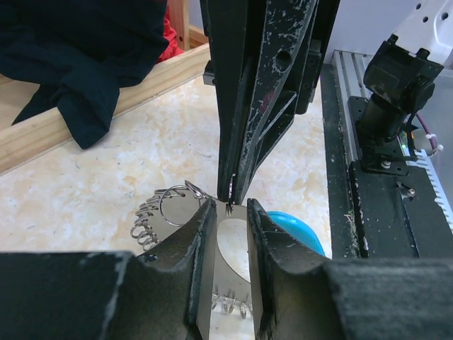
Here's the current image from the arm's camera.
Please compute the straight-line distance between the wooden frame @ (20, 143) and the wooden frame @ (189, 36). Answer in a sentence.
The wooden frame @ (20, 143) and the wooden frame @ (189, 36) sit about 410 millimeters from each other.
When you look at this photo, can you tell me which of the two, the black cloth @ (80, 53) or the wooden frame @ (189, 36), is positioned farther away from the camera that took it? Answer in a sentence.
For the black cloth @ (80, 53) versus the wooden frame @ (189, 36), the deeper object is the wooden frame.
